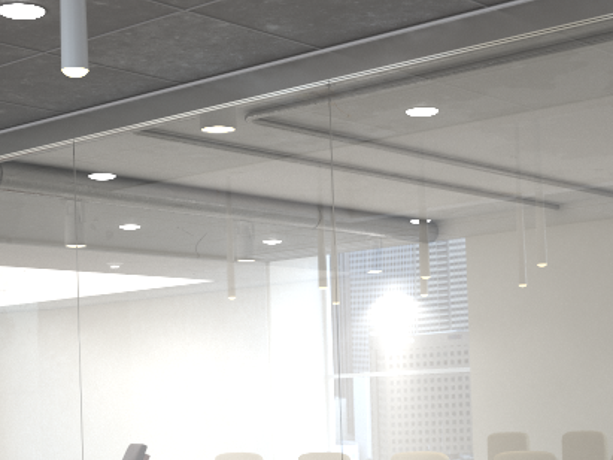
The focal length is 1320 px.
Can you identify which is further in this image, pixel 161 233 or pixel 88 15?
pixel 161 233

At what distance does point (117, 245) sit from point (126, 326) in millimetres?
472

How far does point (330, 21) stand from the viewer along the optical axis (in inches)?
247

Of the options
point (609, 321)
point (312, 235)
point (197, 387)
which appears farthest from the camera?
point (197, 387)

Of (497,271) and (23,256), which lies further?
(23,256)

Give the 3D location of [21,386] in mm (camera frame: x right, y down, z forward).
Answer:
(-1753, 966, 8237)

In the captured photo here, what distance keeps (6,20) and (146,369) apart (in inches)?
87.5

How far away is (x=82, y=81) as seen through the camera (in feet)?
23.9

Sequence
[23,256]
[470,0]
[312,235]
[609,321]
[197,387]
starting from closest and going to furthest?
[609,321], [470,0], [312,235], [197,387], [23,256]

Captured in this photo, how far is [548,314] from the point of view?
5.78m

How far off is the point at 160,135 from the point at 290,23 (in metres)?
1.53

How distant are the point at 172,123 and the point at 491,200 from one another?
2201 mm

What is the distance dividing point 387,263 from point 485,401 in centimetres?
87

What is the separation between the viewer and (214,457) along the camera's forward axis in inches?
279

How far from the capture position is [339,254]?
661 centimetres

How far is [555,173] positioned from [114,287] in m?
2.97

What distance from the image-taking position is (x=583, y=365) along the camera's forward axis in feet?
18.5

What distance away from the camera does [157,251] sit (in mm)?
7500

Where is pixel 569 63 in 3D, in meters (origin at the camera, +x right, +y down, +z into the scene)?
(1.15, -0.73, 5.82)

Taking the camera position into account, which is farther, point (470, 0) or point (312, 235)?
point (312, 235)

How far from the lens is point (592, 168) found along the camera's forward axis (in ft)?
18.7

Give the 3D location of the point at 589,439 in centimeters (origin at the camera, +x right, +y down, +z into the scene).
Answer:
(122, 90, 559)

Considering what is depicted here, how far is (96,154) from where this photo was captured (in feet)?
26.0
